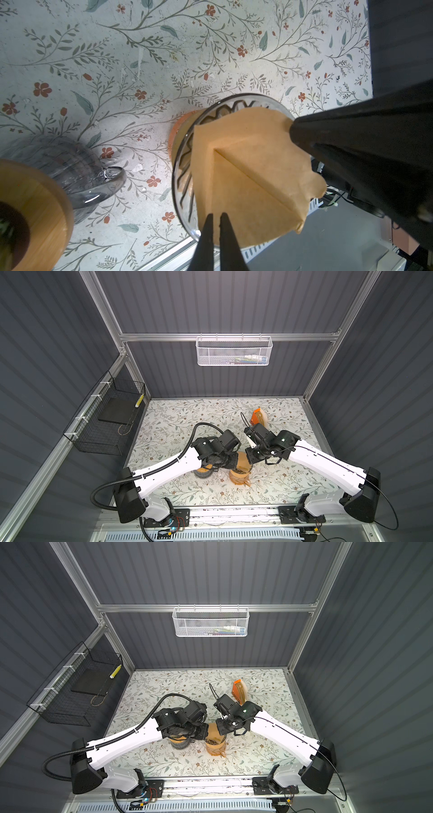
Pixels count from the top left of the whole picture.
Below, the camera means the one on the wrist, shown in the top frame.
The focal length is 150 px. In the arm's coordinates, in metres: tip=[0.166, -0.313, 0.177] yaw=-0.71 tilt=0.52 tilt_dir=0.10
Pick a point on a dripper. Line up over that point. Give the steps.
Dripper: pixel (184, 152)
Where the gripper would land: (207, 210)
Gap right in the image ~ -0.015 m
Gap up in the image ~ 0.041 m
Image right, in the arm's axes = (cos(yaw), sin(yaw)) = (cos(-0.71), sin(-0.71)) = (0.758, -0.652)
Image up, in the arm's axes = (-sin(yaw), cos(yaw)) = (0.652, 0.758)
Move = gap right * image right + gap up * image up = -0.015 * (0.758, -0.652) + 0.041 * (0.652, 0.758) = (0.015, 0.041) m
New position = tip + move = (0.166, -0.313) + (0.015, 0.041) = (0.181, -0.272) m
Distance to move = sqrt(0.015**2 + 0.041**2) = 0.044 m
Lined up to begin with (within 0.02 m)? 0.044 >= 0.02, so no
